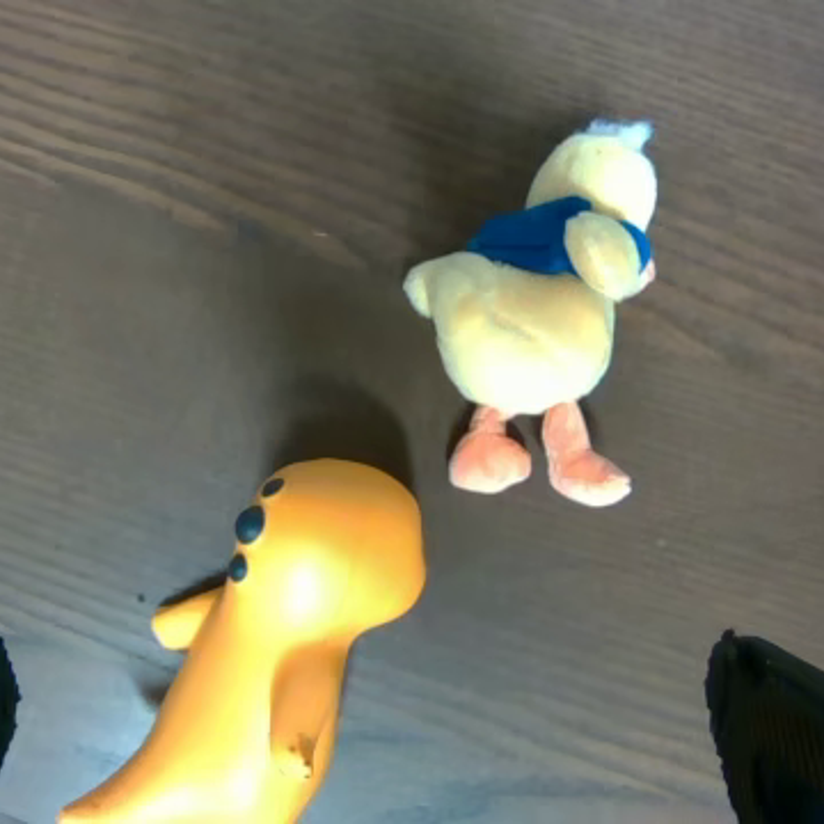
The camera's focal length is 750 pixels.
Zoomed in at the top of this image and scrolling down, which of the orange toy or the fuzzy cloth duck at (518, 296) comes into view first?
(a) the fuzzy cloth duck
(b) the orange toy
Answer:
a
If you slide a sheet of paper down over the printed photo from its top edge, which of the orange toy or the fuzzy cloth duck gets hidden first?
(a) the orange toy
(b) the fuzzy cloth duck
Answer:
b
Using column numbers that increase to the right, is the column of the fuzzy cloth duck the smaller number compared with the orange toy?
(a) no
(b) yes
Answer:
a
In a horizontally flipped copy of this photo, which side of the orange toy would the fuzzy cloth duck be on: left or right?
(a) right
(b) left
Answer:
b
